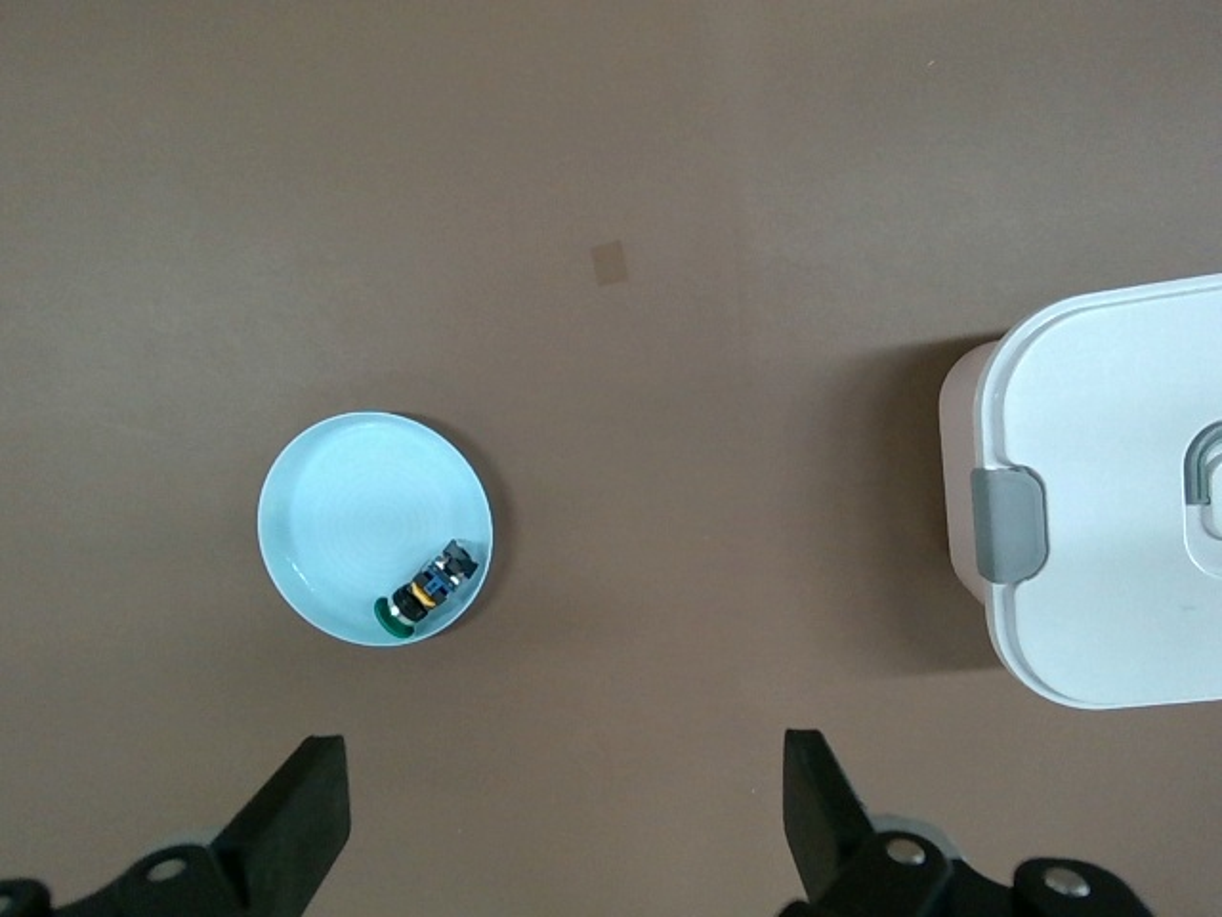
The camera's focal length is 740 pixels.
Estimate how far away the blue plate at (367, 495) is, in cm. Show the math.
Actual size ≈ 18.5 cm
Edge pixels: (258, 529), (491, 529)
Apparent size = 491 − 258 = 233 px
Depth = focal length × actual size ÷ apparent size = 740 × 18.5 ÷ 233 = 58.8 cm
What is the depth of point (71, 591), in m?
0.61
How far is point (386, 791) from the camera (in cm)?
61.7
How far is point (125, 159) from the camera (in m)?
0.56
